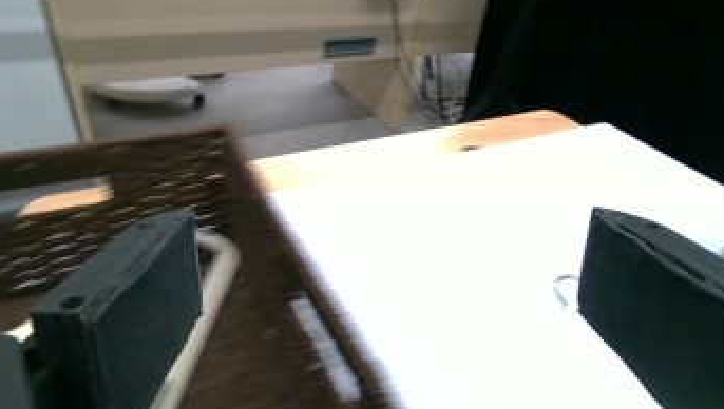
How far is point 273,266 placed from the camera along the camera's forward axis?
10.88 inches

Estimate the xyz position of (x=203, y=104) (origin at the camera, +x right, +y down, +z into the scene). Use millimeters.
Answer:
(-669, -423, 1903)

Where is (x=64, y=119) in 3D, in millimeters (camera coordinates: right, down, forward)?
(-836, -240, 1243)

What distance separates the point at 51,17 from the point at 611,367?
1.376m

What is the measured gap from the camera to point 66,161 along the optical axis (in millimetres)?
297

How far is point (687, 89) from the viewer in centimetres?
109.0

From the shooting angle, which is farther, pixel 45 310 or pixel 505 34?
pixel 505 34

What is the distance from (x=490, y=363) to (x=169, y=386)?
0.227 m

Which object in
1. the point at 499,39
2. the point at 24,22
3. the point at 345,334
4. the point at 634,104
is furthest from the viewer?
the point at 499,39

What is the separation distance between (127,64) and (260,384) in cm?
126.4

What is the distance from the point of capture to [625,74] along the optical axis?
1.243 metres

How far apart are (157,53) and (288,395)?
1.281m

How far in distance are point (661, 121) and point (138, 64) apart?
140.9cm

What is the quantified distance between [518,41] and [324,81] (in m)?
1.066

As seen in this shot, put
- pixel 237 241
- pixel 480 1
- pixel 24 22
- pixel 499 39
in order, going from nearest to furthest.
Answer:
pixel 237 241, pixel 24 22, pixel 499 39, pixel 480 1

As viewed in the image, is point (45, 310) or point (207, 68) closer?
point (45, 310)

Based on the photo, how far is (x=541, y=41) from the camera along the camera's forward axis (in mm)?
1468

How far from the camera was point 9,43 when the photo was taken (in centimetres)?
108.0

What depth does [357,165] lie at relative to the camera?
0.579 metres

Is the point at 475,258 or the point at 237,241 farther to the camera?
the point at 475,258

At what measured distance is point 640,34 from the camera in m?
1.189

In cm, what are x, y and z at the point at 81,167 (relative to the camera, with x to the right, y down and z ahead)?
(-19.3, -2.5, 30.4)

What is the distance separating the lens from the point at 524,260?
1.470 feet
